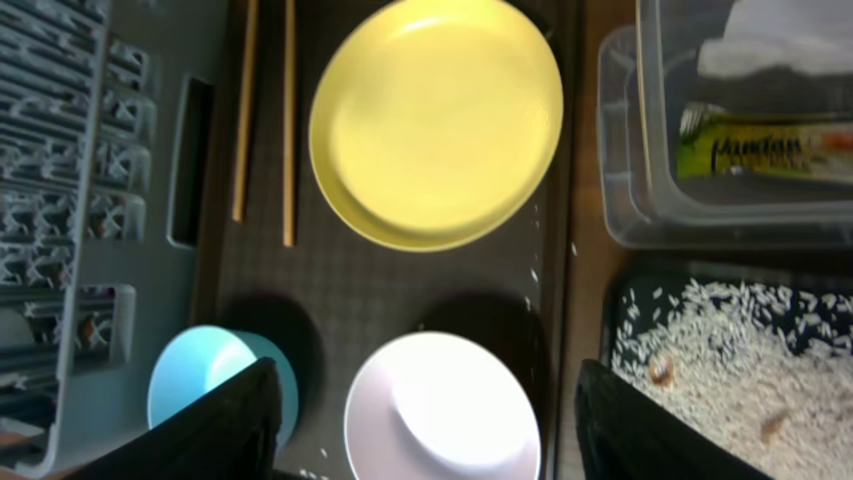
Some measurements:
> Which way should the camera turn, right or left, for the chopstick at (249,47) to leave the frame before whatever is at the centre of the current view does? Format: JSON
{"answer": "right"}
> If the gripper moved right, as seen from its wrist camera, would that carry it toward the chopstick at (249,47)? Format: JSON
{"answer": "no"}
